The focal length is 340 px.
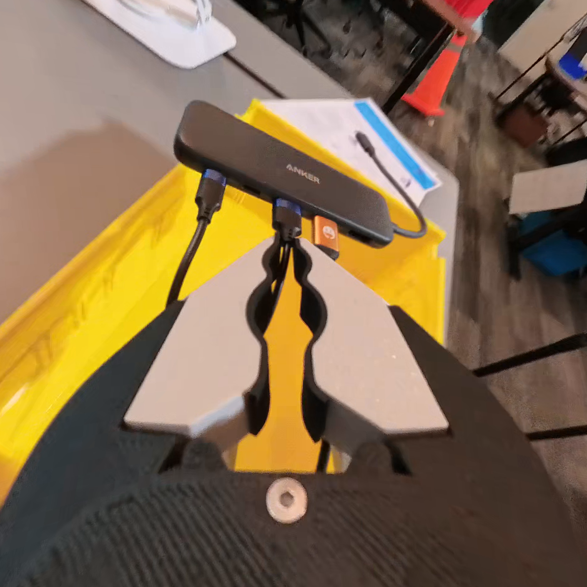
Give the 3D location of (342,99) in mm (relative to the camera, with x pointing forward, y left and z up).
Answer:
(570, -84, 347)

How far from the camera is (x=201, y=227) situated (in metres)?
0.133

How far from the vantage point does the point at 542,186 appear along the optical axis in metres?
2.176

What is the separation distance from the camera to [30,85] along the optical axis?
0.293 m

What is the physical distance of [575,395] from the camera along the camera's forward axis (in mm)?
1841

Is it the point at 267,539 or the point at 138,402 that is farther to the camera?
the point at 138,402

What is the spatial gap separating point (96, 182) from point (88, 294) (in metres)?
0.160

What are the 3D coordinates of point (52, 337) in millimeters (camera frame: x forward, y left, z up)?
(162, 117, -20)

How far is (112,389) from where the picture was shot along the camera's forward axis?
71mm

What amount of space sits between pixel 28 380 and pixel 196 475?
0.159 m

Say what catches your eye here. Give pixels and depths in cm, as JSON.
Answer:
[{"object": "hub", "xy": [280, 173], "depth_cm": 14.7}]

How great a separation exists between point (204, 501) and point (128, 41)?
51.0 centimetres

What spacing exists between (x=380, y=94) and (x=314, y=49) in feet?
2.024

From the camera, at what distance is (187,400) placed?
0.229 feet

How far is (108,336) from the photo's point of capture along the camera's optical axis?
0.756 ft

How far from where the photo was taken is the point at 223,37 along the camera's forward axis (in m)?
0.479
